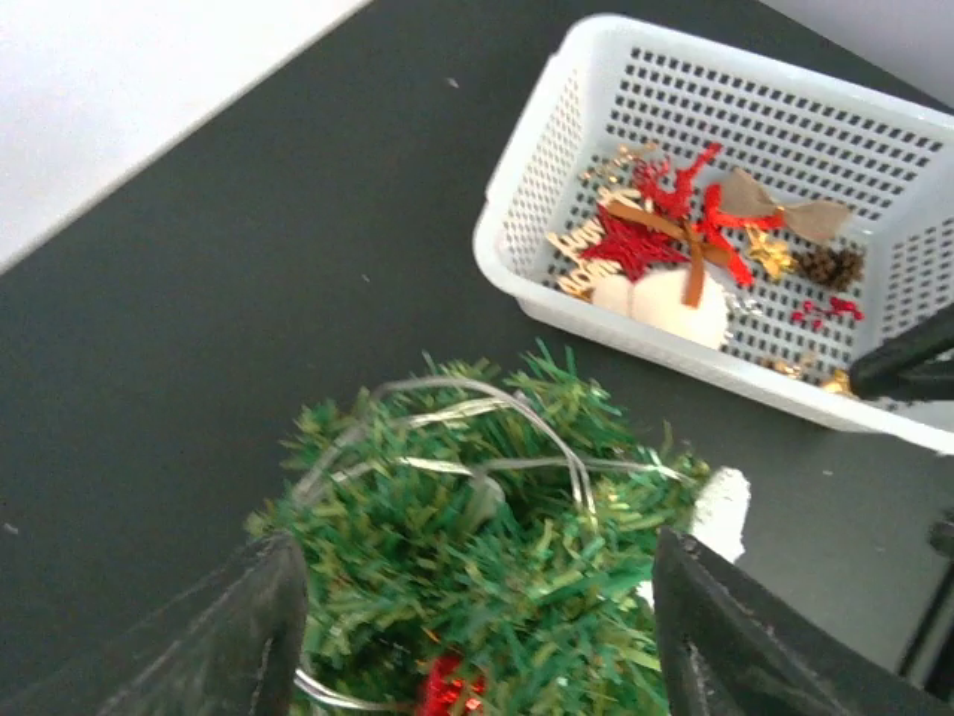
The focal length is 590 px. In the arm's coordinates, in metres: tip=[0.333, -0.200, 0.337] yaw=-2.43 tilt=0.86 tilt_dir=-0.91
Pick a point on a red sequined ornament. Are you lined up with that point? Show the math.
Red sequined ornament: at (441, 689)
Where the gripper would land if lowered vertically: (473, 581)
Offset right in the picture ≈ -0.007 m
Offset up in the picture ≈ -0.025 m
Picture right, in the arm's axes = (cos(yaw), sin(yaw)) = (cos(-2.43), sin(-2.43)) = (-0.757, -0.653)
Picture up, in the arm's axes = (-sin(yaw), cos(yaw)) = (0.653, -0.757)
Move = offset right * picture right + offset up * picture up = -0.007 * (-0.757, -0.653) + (-0.025) * (0.653, -0.757) = (-0.011, 0.023) m
New position = tip + move = (0.333, -0.200) + (-0.011, 0.023) = (0.322, -0.177) m
Distance to move = sqrt((-0.011)^2 + 0.023^2) = 0.025 m
Lined up (within 0.02 m)? 0.025 >= 0.02, so no
